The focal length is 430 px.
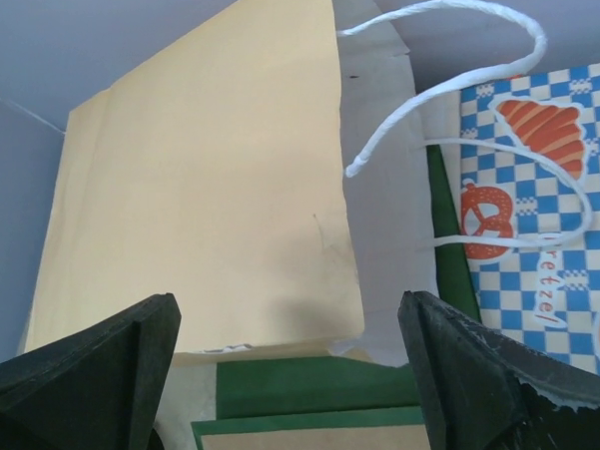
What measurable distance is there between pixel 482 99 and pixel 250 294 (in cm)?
22.3

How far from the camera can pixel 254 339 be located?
19.2 cm

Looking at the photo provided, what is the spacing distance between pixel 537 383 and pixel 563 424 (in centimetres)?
1.3

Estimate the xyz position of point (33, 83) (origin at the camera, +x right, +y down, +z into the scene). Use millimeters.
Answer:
(-278, -148, 454)

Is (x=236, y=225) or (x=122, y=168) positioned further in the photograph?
(x=122, y=168)

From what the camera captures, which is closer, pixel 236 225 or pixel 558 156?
pixel 236 225

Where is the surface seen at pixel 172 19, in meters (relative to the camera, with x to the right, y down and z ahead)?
(-0.097, -0.155, 0.327)

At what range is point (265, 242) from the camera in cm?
19.9

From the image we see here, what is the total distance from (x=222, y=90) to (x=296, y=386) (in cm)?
19.2

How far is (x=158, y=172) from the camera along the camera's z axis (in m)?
0.264

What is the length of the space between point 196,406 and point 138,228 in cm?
18.0

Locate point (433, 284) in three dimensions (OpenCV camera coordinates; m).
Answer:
(0.080, 0.036, 0.254)

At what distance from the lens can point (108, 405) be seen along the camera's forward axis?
0.323 ft

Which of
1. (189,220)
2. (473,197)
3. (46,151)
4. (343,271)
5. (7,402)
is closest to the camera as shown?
(7,402)

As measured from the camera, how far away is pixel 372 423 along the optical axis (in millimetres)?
236

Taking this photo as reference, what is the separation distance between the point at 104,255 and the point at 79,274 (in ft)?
0.092

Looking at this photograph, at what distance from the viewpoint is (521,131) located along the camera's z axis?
0.281 m

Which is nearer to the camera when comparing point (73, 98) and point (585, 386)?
point (585, 386)

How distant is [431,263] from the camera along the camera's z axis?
258 millimetres

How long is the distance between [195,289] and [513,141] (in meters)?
0.224

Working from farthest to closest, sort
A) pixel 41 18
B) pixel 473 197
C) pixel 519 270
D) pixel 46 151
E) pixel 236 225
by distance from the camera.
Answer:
pixel 46 151, pixel 41 18, pixel 473 197, pixel 519 270, pixel 236 225

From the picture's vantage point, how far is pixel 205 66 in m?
0.264

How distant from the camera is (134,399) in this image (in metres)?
0.112
